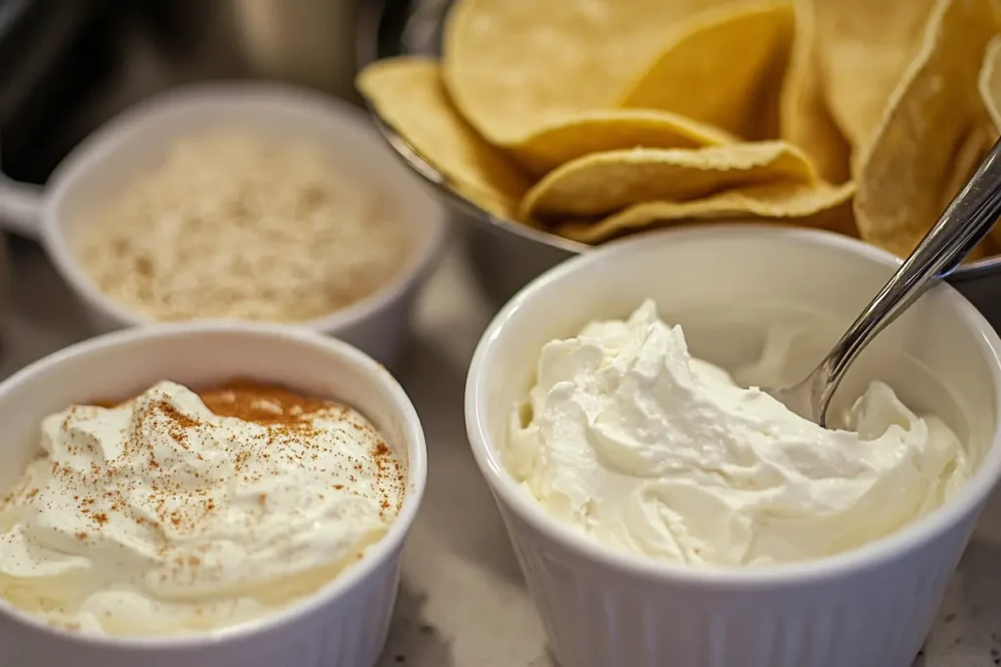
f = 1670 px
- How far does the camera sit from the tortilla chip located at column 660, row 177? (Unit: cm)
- Depth: 35.8 centimeters.
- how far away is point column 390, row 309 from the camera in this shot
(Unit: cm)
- Depth: 40.1 centimeters.
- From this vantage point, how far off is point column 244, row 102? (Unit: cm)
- That's 47.4 centimeters.
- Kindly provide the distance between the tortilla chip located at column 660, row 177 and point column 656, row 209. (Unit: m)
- They're about 0.007 meters apart.
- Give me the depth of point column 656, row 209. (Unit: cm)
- The camera is 35.8 centimeters from point column 656, row 209.
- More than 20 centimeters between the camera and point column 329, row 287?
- Yes
